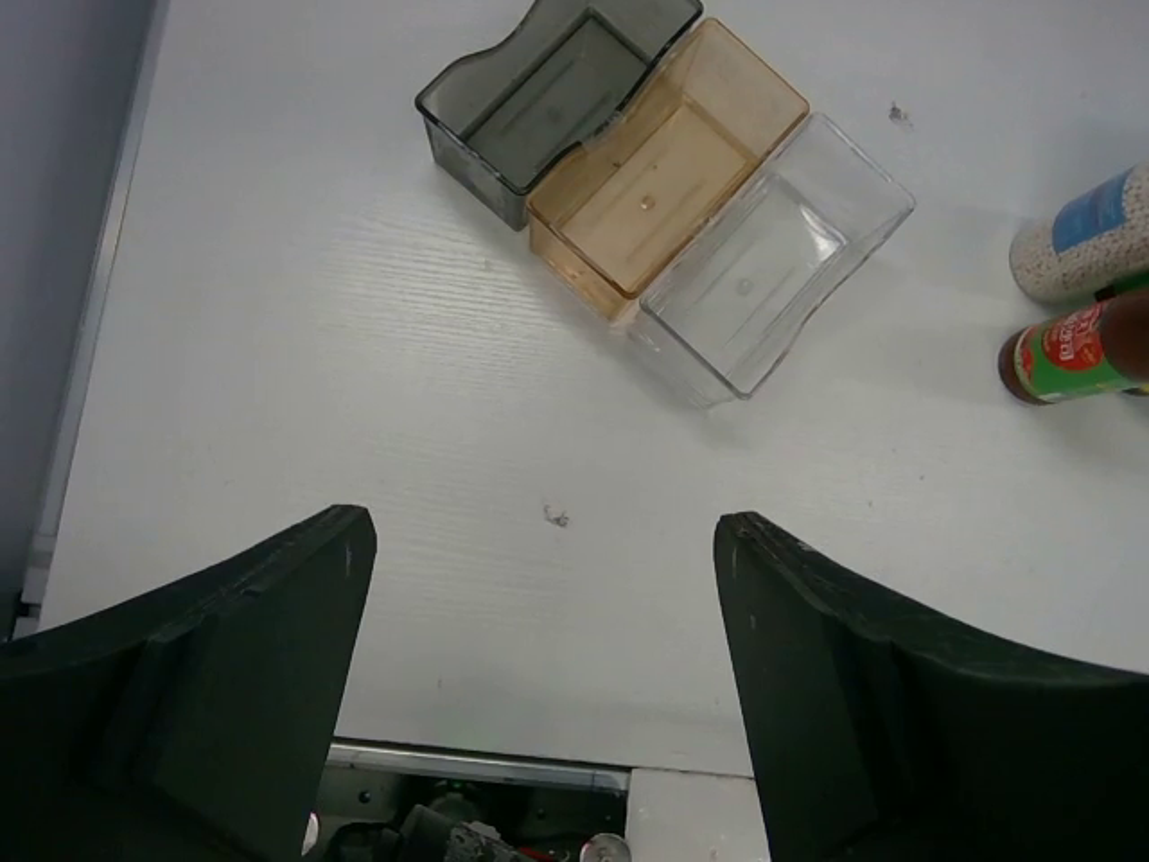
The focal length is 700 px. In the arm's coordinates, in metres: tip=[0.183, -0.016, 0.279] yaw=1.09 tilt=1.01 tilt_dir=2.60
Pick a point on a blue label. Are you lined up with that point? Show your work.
Blue label: pixel (1096, 214)
Spot straight below the gripper: (510, 526)
Offset right in the picture ≈ 0.330 m
Offset up in the picture ≈ 0.180 m
Picture right, in the arm's axes = (cos(yaw), sin(yaw)) = (cos(1.09), sin(1.09)) = (0.462, 0.887)
Picture up, in the arm's axes = (-sin(yaw), cos(yaw)) = (-0.887, 0.462)
Move = offset right * picture right + offset up * picture up = 0.330 * (0.462, 0.887) + 0.180 * (-0.887, 0.462) = (-0.007, 0.376) m
Goal = tip + move = (0.183, -0.016) + (-0.007, 0.376) = (0.176, 0.360) m
Length of the move = sqrt((-0.007)^2 + 0.376^2) = 0.376 m
Lined up (within 0.02 m)? 0.376 >= 0.02, so no
